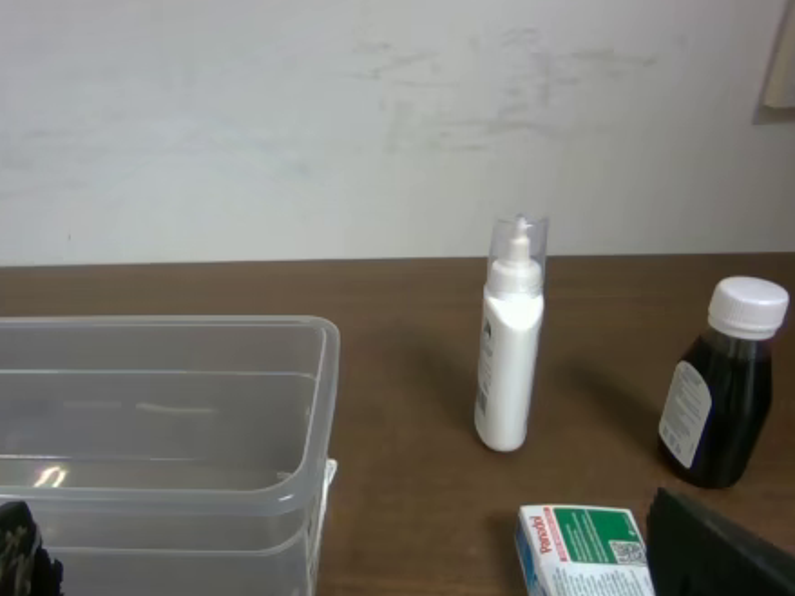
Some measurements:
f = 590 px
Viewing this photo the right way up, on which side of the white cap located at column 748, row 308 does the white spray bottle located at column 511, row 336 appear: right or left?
Left.
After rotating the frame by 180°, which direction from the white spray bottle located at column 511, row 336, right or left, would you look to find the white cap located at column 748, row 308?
Left.
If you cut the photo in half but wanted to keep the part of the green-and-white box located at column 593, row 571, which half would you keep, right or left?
Right.
